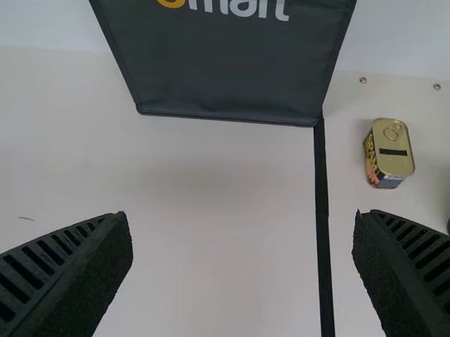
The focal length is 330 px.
Is the black strip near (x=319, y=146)'s pixel x-coordinate less than half the image width? Answer: no
Where would the black strip land, top or bottom, once the image is given a quarter-turn clockwise? Answer: bottom
